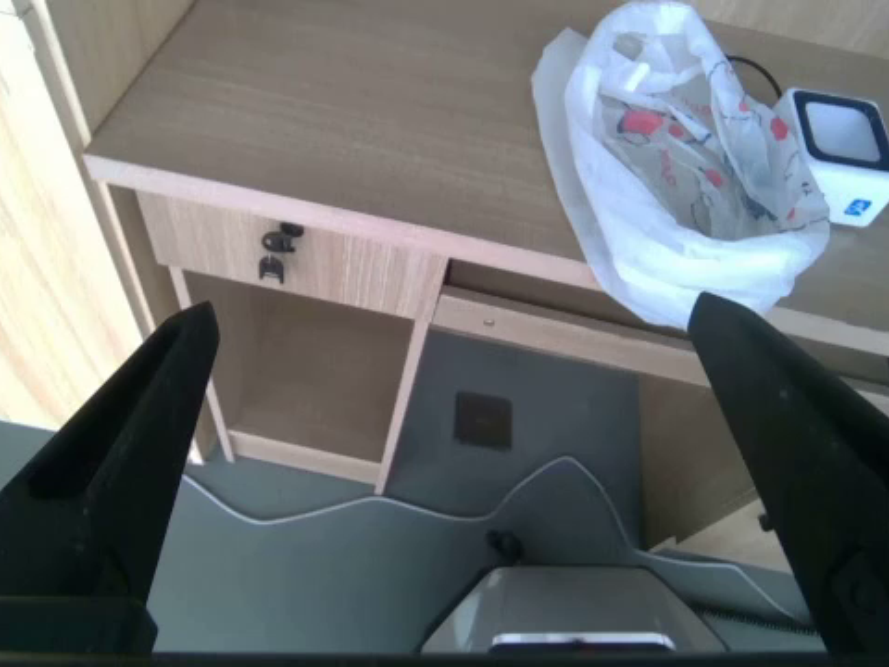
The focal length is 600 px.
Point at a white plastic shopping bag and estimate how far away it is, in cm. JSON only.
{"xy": [673, 167], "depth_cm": 58.5}
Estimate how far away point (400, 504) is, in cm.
109.5
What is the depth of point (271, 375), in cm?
106.7
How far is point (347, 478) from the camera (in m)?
1.09
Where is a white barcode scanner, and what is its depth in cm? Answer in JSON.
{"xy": [843, 152], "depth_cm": 54.2}
